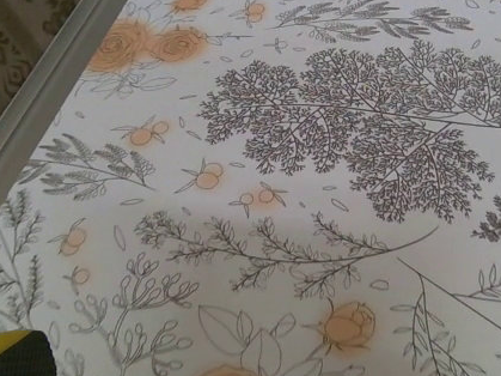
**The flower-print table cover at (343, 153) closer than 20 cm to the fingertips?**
Yes.

